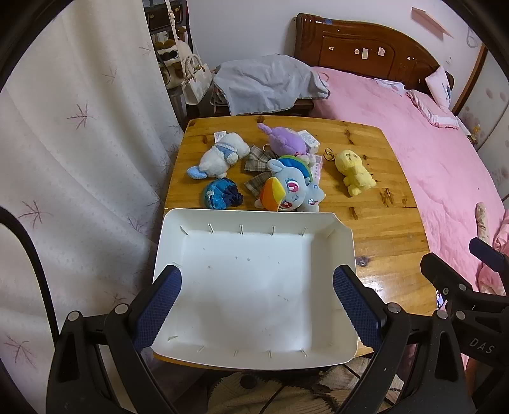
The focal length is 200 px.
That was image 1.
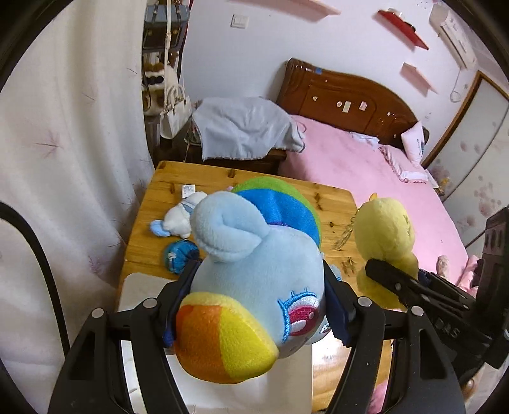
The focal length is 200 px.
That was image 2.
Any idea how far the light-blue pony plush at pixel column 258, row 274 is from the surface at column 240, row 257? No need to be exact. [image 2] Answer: 0.01 m
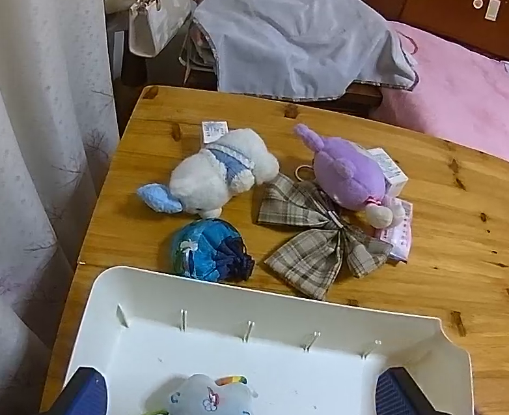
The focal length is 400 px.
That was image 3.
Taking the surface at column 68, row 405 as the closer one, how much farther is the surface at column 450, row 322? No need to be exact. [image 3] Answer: 0.19 m
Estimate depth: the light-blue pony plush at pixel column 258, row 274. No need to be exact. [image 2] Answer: 0.07 m
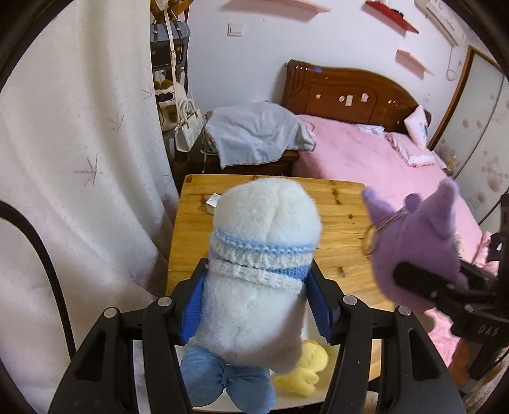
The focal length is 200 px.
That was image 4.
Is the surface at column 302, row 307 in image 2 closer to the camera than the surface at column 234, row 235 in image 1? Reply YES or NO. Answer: YES
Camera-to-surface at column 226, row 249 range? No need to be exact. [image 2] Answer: 0.08 m
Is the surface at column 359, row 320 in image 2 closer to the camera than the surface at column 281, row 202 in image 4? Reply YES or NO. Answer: YES
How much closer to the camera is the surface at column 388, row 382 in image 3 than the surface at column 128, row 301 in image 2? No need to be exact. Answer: 0.14 m
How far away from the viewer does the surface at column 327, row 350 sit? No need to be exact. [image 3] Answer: 0.25 m
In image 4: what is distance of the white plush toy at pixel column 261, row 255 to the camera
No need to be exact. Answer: 0.09 m
